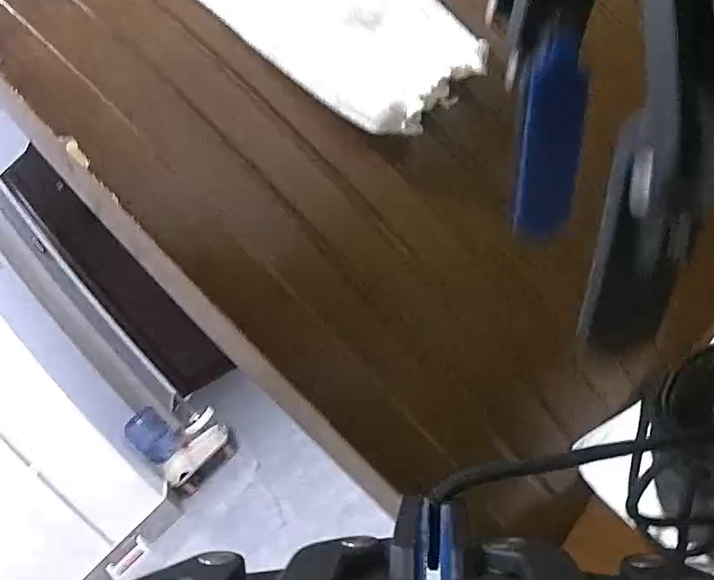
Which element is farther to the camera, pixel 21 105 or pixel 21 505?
pixel 21 505

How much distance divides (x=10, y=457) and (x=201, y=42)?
106.78 inches

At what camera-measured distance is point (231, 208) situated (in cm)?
31.7

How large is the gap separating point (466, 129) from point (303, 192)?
10.0cm

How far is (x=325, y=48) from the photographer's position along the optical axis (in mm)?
341

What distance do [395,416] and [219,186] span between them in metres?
0.145

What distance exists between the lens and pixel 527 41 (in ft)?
0.478

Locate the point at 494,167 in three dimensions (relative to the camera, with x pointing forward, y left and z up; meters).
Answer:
(0.357, -0.075, 0.070)

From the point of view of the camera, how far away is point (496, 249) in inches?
13.88

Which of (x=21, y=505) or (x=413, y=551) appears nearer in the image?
(x=413, y=551)

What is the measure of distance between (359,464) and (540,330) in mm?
126

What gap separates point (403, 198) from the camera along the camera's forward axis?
1.127 ft

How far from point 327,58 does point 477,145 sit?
0.096 meters

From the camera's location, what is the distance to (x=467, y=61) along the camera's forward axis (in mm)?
349

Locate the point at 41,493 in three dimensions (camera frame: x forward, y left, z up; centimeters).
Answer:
(251.6, 140.9, -83.2)

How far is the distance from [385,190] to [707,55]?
0.256 m

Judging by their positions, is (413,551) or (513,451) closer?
(413,551)

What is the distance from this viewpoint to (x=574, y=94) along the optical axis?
15.1 centimetres

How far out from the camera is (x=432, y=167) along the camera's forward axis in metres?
0.349

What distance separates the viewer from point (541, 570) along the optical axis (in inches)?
3.51

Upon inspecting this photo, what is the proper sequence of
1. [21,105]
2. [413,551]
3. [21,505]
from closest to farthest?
[413,551]
[21,105]
[21,505]

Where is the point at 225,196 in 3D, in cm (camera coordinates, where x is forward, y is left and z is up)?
(31.7, 6.5, 4.7)

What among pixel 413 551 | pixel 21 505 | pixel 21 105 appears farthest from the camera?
pixel 21 505
